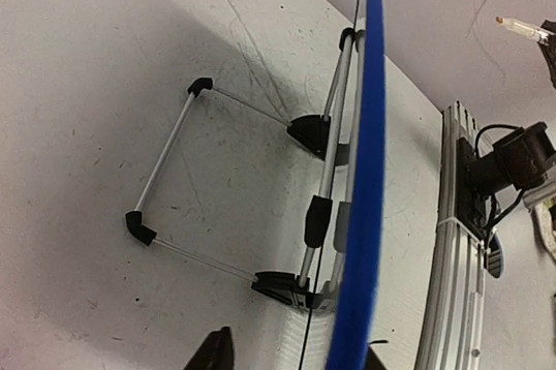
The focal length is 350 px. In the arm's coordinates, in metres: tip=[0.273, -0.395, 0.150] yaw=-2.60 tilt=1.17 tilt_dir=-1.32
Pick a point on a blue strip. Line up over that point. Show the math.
Blue strip: pixel (349, 346)
Where the gripper would land: (162, 358)
Error right in the image: about -0.021 m (as if seen from straight overhead; perspective puts the point's pixel right of the landing spot)
Error up in the image: about -0.007 m (as if seen from straight overhead; perspective puts the point's pixel above the landing spot)
Image right, in the arm's axes = (cos(yaw), sin(yaw)) = (cos(-2.60), sin(-2.60)) = (-0.857, -0.516)
Image up, in the arm's axes = (-sin(yaw), cos(yaw)) = (0.516, -0.857)
Move = error right * image right + error up * image up = -0.021 * (-0.857, -0.516) + (-0.007) * (0.516, -0.857) = (0.014, 0.017) m
New position = tip + move = (0.273, -0.395) + (0.014, 0.017) = (0.287, -0.378) m
Distance to move = sqrt(0.014^2 + 0.017^2) = 0.022 m
Lined up to begin with (within 0.02 m)? 0.022 >= 0.02, so no
